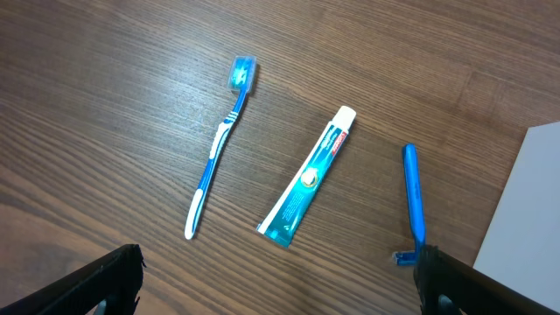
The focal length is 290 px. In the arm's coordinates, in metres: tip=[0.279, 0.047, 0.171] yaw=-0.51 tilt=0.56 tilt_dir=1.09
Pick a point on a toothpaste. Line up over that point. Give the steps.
Toothpaste: at (278, 226)
Where the gripper would land: (282, 213)
Offset right in the picture ≈ -0.003 m
Offset up in the picture ≈ -0.012 m
Picture right, in the arm's axes = (cos(yaw), sin(yaw)) = (cos(-0.51), sin(-0.51)) = (0.873, -0.488)
Picture up, in the arm's axes = (-sin(yaw), cos(yaw)) = (0.488, 0.873)
Move = offset right × picture right + offset up × picture up = -0.003 × (0.873, -0.488) + (-0.012) × (0.488, 0.873) = (-0.008, -0.009) m
New position = tip + move = (0.279, 0.047) + (-0.008, -0.009) = (0.271, 0.038) m
Distance to move = √((-0.008)² + (-0.009)²) = 0.012 m
Lined up before the move (within 0.02 m)? 0.012 < 0.02, so yes
